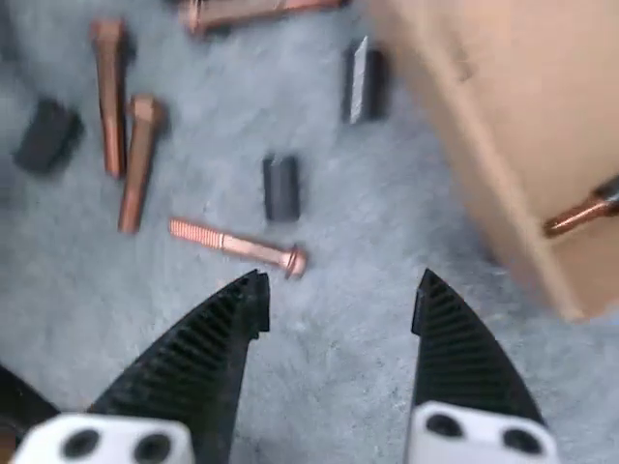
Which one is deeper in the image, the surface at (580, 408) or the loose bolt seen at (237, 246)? surface at (580, 408)
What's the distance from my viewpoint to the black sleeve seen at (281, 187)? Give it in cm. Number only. 22.3
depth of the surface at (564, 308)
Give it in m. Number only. 0.191
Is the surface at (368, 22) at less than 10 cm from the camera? No
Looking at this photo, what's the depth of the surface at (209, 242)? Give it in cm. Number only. 23.4
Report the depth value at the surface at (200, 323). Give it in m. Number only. 0.109
